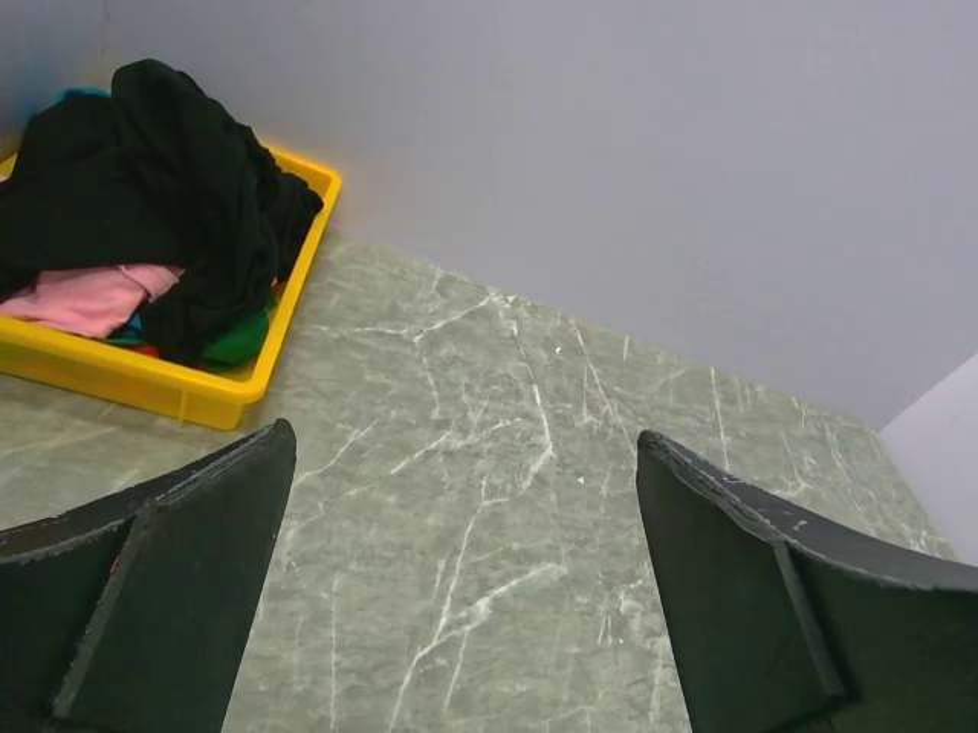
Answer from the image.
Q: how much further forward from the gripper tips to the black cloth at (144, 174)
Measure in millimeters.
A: around 295 mm
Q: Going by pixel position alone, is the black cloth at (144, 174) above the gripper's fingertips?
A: yes
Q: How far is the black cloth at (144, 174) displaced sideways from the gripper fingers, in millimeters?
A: left by 245 mm
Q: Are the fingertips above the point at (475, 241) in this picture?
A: no
